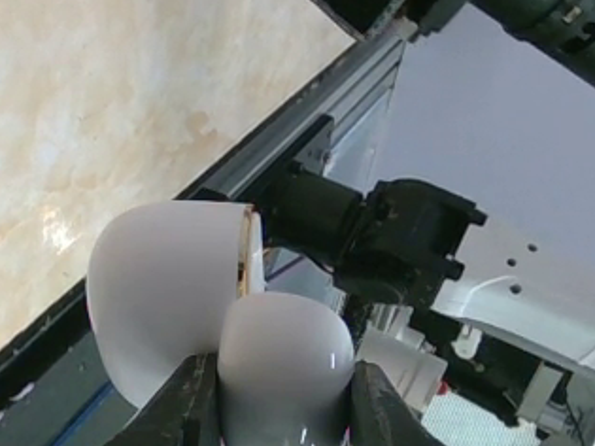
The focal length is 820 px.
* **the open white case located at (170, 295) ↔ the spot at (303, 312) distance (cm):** 2.3
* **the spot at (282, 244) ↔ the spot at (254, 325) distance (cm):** 49.7
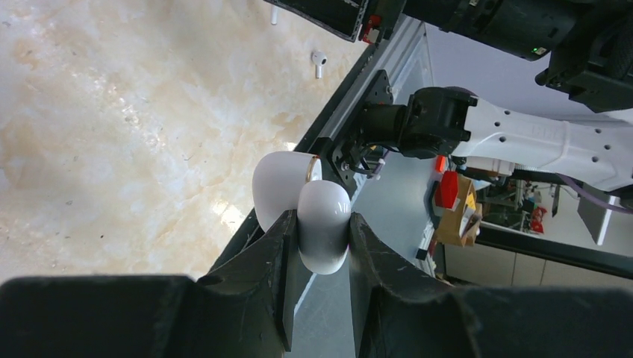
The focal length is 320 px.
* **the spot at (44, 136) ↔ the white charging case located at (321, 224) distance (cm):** 18.2
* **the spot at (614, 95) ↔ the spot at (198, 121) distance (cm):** 30.5
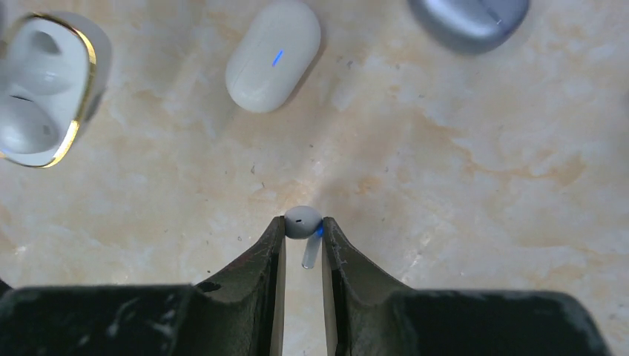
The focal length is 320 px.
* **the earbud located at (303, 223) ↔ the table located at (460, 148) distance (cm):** 10.9
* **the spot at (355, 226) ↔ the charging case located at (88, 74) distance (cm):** 15.2
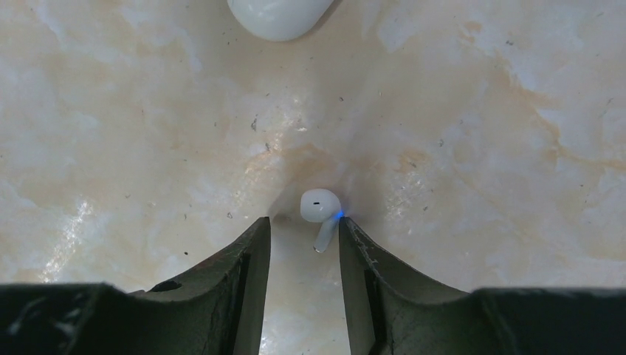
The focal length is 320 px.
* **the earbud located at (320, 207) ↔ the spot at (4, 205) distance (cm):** 16.7
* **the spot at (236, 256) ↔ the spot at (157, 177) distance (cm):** 8.3
